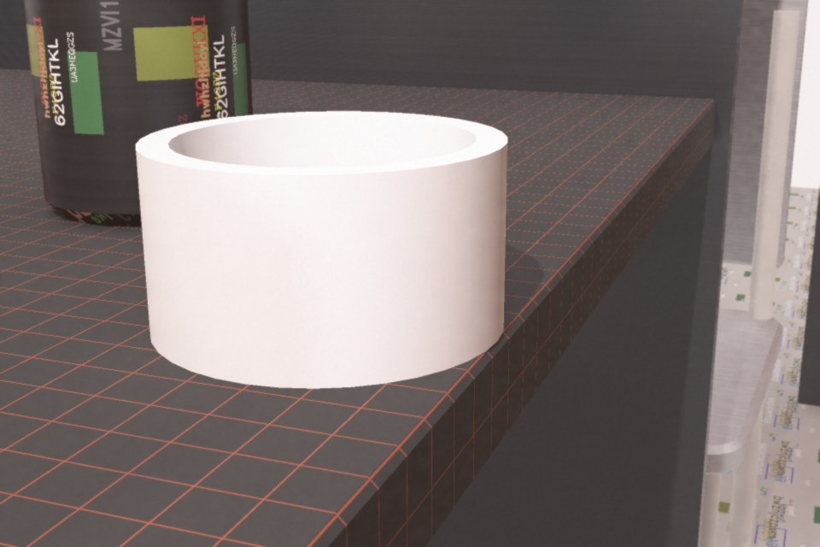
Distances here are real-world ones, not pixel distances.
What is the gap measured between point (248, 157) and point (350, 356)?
0.284 feet

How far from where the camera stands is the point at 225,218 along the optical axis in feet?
0.777

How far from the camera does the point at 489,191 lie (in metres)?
0.255

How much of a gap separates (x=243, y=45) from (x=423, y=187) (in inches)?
6.96

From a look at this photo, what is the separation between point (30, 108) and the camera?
66.7 centimetres

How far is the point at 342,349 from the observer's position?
24.2 centimetres

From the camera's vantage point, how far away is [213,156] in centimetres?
29.6

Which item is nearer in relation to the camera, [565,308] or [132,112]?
[565,308]

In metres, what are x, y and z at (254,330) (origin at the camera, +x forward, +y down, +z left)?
(0.242, 0.012, 0.034)

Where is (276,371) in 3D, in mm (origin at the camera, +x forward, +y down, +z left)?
(243, 22, 30)

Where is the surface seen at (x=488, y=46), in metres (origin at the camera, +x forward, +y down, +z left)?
(0.736, -0.152, -0.052)

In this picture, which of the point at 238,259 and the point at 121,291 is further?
the point at 121,291

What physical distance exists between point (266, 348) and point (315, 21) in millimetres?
569

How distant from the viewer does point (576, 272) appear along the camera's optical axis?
0.349m

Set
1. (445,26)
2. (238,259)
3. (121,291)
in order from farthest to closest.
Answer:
(445,26)
(121,291)
(238,259)

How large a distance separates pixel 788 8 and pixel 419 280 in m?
1.112

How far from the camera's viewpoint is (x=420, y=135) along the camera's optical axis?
0.303 meters

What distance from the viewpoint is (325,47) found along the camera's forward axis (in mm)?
779

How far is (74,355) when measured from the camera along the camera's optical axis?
0.264 metres

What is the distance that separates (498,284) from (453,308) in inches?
0.81

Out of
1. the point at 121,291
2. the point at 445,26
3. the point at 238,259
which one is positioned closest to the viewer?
the point at 238,259

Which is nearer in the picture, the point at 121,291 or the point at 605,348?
the point at 121,291

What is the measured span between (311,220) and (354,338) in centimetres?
2.8
